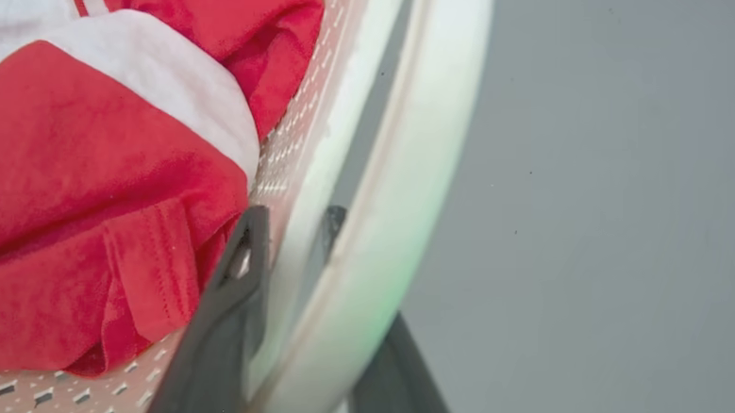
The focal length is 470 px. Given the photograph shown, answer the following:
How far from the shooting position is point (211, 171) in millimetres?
165

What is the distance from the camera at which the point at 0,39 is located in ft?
0.514

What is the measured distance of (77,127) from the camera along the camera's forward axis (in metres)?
0.143

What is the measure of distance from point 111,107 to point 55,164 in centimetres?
2.7

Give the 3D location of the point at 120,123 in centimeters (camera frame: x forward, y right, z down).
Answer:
(15.0, -8.6, -2.9)

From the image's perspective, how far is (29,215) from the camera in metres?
0.136

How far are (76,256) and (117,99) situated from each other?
56mm

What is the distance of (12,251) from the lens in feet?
0.456

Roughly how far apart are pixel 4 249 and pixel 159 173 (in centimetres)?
5.8

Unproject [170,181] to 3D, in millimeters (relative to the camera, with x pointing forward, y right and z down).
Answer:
(161, -72, -9)

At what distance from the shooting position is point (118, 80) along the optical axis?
150 mm

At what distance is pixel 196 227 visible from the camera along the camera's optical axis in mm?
164

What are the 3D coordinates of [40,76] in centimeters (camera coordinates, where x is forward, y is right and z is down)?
(13.6, -10.8, -4.3)

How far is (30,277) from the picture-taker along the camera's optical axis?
5.35 inches

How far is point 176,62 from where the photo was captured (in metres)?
0.167
